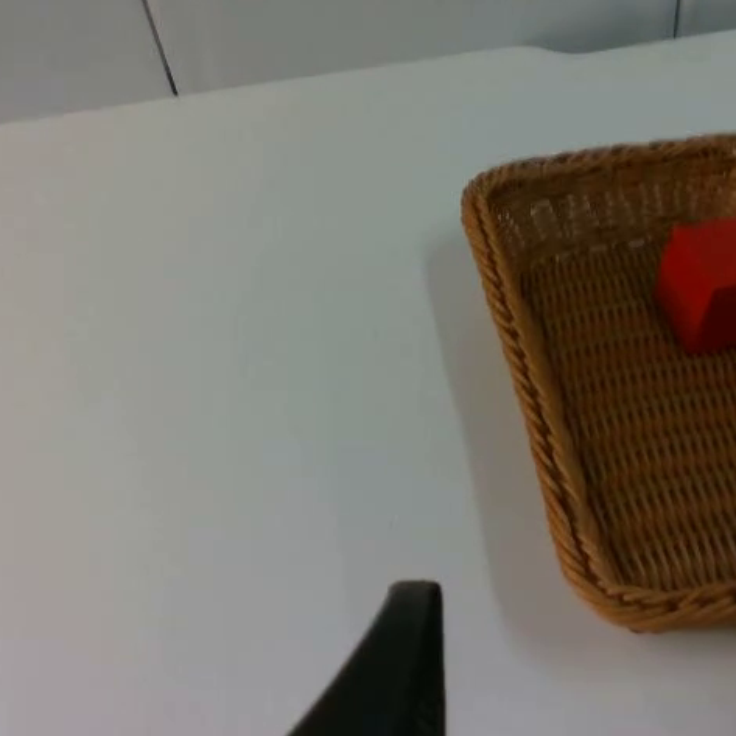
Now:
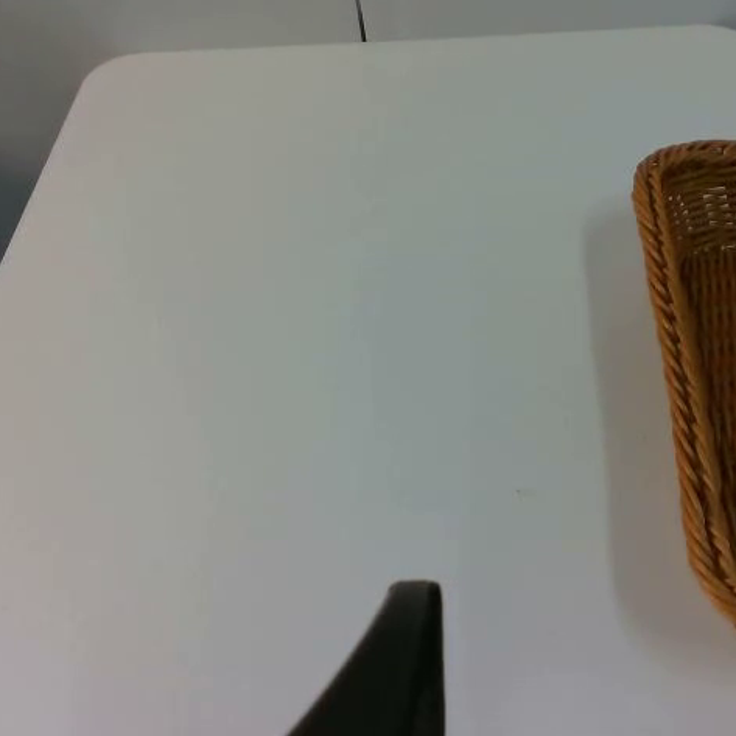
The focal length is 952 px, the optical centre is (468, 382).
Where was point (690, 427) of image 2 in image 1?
[545, 438]
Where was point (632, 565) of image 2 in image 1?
[512, 582]
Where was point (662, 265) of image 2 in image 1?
[498, 284]
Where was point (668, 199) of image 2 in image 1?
[497, 219]
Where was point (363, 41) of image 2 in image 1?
[176, 94]
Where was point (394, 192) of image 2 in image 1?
[227, 243]
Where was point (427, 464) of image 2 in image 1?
[295, 515]
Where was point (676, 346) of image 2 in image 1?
[522, 361]
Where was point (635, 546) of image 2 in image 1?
[513, 562]
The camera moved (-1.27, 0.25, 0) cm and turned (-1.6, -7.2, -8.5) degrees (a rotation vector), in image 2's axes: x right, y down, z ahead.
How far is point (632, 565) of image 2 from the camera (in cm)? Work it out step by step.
Match in image 1: (512, 582)
Lens distortion: small
With the camera's turn undone = (512, 582) rotated by (1.6, 7.2, 8.5) degrees = (604, 570)
Disparity in x = 604 - 632 = -28 px
Pixels from centre = 604 - 468 = 136 px
Depth = (focal length · move right - pixels from centre · move ahead) / disparity = (952 · (-1.27) - 136 · 0) / (-28) = (-1209.04 - 0) / (-28) = -1209.04 / (-28) = 43.2 cm
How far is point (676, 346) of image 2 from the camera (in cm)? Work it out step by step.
Match in image 1: (522, 361)
Lens distortion: small
With the camera's turn undone = (522, 361) rotated by (1.6, 7.2, 8.5) degrees = (648, 351)
Disparity in x = 648 - 676 = -28 px
Pixels from centre = 648 - 468 = 180 px
Depth = (focal length · move right - pixels from centre · move ahead) / disparity = (952 · (-1.27) - 180 · 0) / (-28) = (-1209.04 - 0) / (-28) = -1209.04 / (-28) = 43.2 cm
